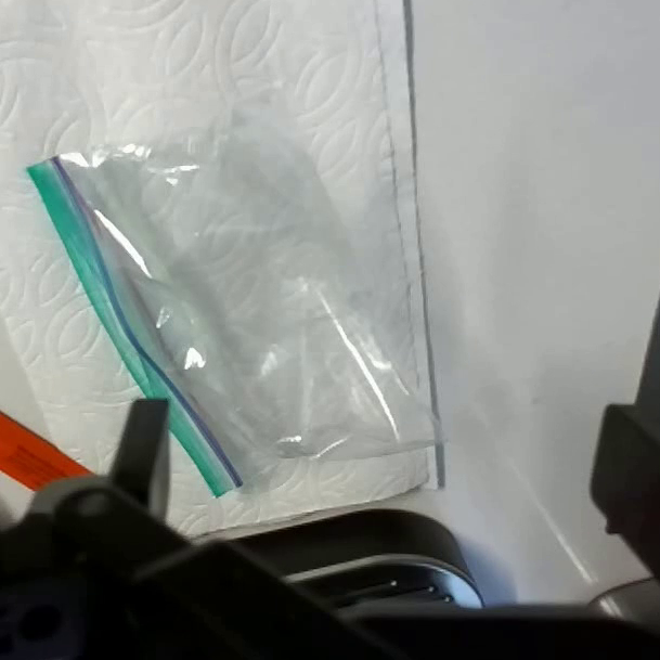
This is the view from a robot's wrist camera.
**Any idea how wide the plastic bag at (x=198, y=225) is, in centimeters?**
About 11.0 cm.

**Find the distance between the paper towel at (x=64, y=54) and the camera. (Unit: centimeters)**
About 29.4 cm.

